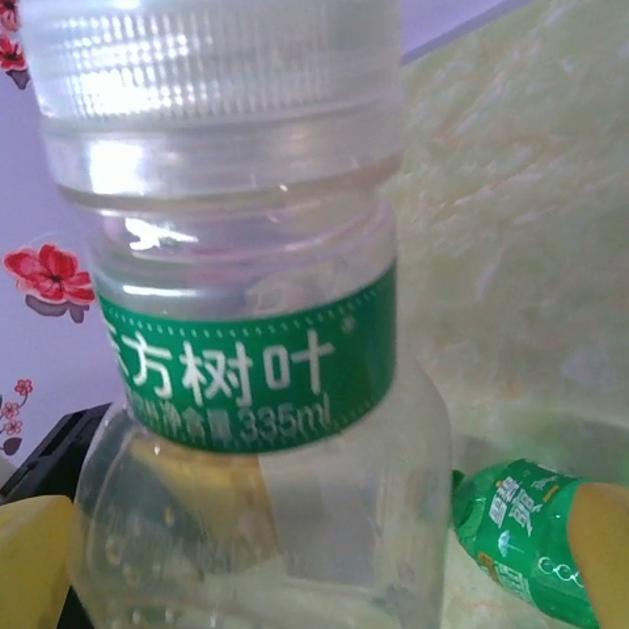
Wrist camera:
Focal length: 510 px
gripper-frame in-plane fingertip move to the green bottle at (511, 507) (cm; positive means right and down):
(8.6, 9.9)
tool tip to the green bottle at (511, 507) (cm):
16.4
